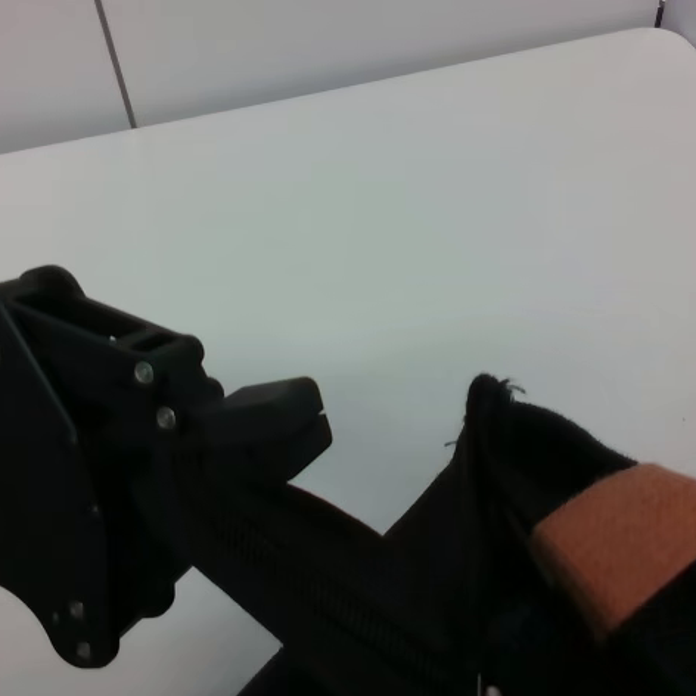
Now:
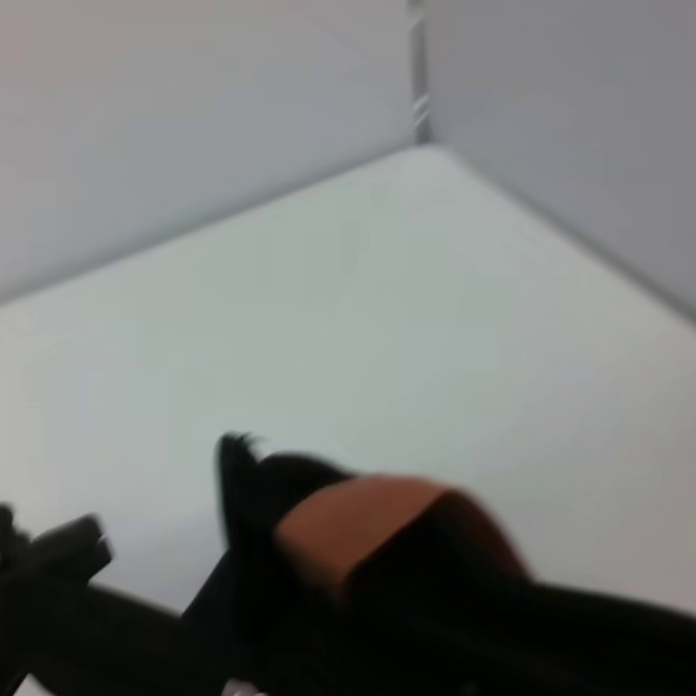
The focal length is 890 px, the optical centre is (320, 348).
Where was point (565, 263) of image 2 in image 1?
out of view
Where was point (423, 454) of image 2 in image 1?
[620, 389]
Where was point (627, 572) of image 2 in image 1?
out of view
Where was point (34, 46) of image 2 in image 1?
out of view
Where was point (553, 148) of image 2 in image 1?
out of view
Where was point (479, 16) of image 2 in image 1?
out of view
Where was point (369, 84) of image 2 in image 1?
out of view
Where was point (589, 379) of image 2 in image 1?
out of view
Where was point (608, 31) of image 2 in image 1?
out of view
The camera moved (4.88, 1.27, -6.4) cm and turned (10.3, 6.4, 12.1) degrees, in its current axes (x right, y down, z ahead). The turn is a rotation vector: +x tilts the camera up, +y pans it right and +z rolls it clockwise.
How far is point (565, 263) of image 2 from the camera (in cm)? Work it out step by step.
Same point in image 1: out of view, so can't triangulate
Estimated depth: about 64.1 cm
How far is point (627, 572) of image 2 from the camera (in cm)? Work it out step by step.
Same point in image 1: out of view, so can't triangulate
Estimated depth: about 44.1 cm
